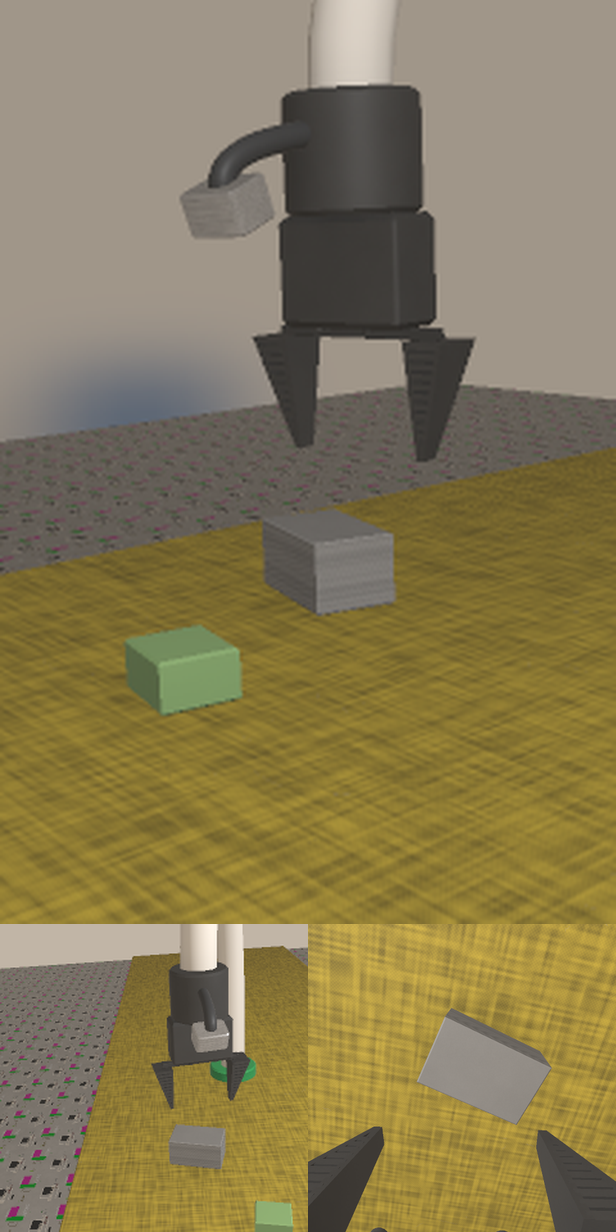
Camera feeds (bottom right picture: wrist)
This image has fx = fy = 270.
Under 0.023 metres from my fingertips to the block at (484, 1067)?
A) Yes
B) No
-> B)
